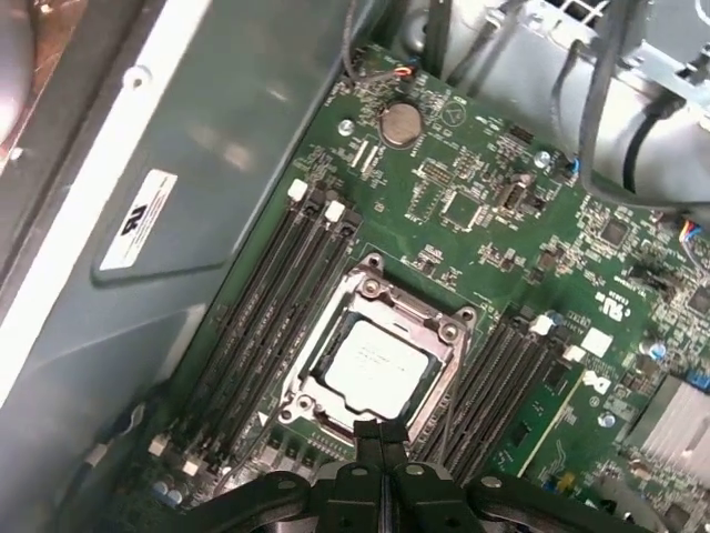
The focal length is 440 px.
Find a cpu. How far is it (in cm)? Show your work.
Location: (376, 364)
Endpoints: (336, 351), (410, 393)
Size in the image = sqrt((410 - 336)**2 + (393 - 351)**2) = 85 px
Actual size ~ 4.4 cm
Distance = focal length * actual size / size in the image = 440 * 4.4 / 85 = 22.8 cm
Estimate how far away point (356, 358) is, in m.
0.23
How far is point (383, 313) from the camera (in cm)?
22.4
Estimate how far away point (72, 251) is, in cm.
8.2
